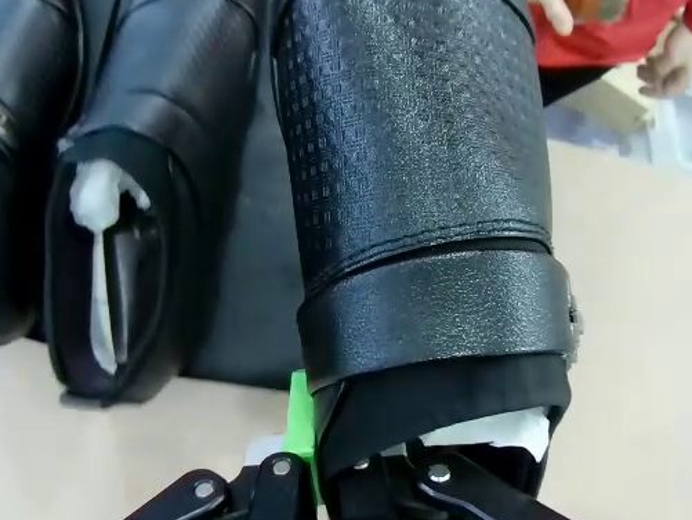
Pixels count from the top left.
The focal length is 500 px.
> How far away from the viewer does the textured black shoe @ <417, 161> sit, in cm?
10.5
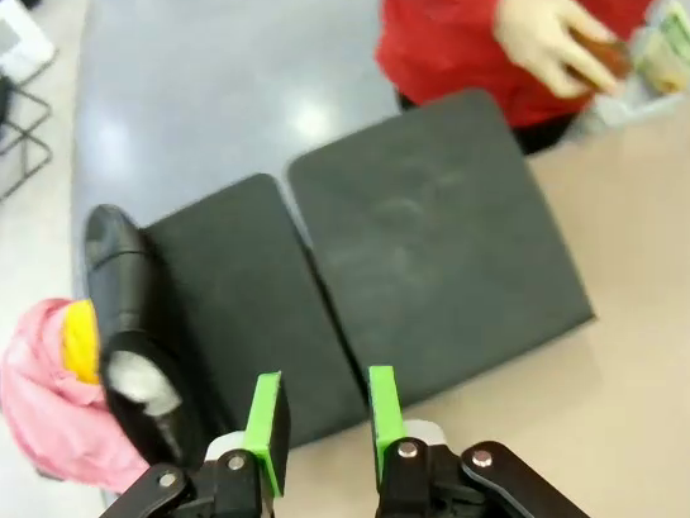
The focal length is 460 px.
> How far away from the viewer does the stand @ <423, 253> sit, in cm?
39.9
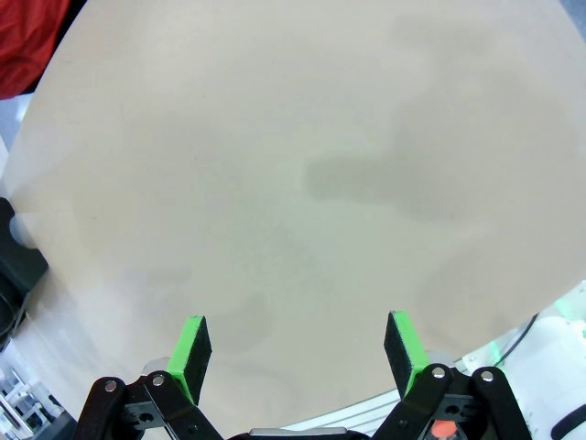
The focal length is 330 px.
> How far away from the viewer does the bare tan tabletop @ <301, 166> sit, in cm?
29.1
